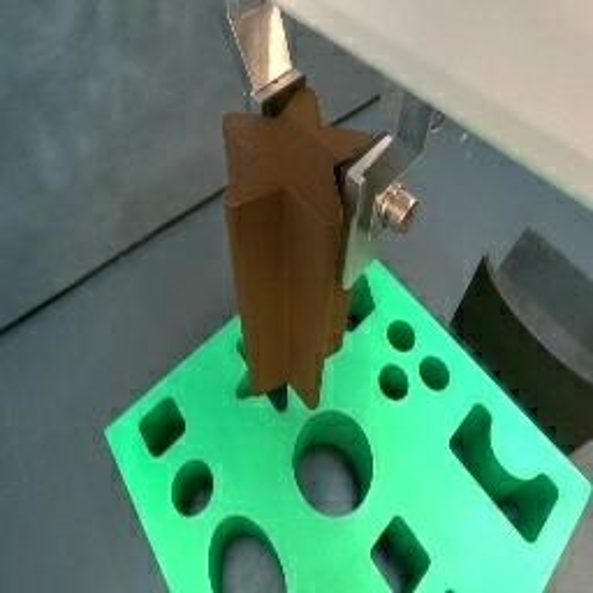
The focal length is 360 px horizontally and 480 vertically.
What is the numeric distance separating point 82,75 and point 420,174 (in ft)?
1.231

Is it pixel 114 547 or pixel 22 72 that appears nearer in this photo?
pixel 114 547

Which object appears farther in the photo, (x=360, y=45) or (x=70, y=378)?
(x=70, y=378)

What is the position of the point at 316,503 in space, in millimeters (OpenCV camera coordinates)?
(20, 115, 270)

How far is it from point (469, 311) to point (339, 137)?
0.246m

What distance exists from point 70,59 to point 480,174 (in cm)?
45.7

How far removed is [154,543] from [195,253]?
0.735ft

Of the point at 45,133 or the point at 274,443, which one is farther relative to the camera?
the point at 45,133

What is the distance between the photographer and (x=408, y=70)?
0.248 feet

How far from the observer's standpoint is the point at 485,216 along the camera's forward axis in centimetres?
41.0

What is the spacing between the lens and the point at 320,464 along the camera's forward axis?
283 mm

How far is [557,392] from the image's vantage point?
0.277m

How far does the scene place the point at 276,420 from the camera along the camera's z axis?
0.826 ft

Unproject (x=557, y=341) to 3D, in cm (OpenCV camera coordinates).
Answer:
(24.8, 3.0, 33.3)

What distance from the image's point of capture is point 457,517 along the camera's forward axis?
22.4cm

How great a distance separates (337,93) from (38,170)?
367mm

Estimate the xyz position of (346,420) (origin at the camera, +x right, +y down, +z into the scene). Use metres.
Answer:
(0.040, 0.065, 0.257)

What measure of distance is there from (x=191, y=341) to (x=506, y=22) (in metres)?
0.311

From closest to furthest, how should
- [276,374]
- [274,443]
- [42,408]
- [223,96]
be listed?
[276,374]
[274,443]
[42,408]
[223,96]

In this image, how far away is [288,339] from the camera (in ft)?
0.499

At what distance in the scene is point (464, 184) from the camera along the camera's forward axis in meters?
0.434

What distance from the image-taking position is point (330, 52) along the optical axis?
54.0 centimetres

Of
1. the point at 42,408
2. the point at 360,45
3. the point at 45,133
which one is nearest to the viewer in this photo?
the point at 360,45
